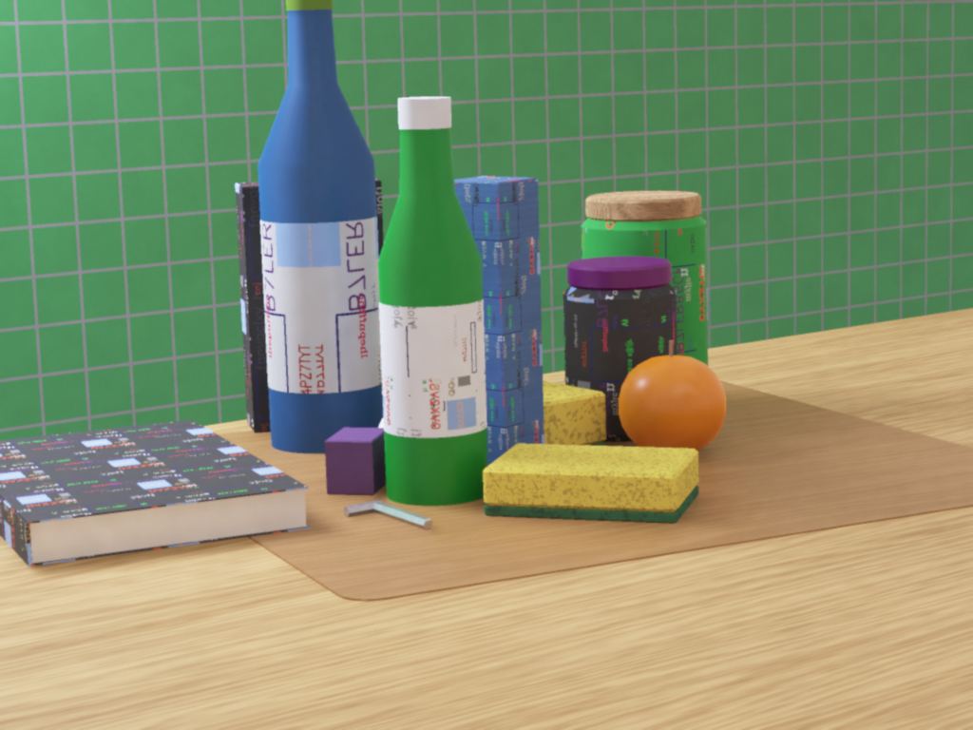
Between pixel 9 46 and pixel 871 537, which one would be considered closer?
pixel 871 537

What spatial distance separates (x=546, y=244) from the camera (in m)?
2.022

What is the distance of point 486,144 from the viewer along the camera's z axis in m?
1.964

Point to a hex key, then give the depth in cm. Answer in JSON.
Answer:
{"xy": [389, 512], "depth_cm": 112.1}

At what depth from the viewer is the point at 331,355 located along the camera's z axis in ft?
4.235

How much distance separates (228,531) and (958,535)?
1.278 ft

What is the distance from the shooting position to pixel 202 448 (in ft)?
3.980

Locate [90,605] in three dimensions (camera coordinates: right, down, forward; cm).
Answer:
(-19.2, 11.7, 97.0)

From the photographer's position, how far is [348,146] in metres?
1.282

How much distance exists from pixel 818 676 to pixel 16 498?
18.72 inches

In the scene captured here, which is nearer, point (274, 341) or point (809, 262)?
point (274, 341)

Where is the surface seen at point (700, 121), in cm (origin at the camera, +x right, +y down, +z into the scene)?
(22.7, -25.8, 212.2)

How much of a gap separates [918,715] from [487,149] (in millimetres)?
1244

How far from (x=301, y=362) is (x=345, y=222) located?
0.095 m

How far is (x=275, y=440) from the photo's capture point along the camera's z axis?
1.320 metres

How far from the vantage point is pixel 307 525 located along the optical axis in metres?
1.108

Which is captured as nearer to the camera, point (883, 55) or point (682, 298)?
point (682, 298)

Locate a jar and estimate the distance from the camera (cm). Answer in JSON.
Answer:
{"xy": [616, 324], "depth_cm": 129.2}

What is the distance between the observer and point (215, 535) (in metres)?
1.084
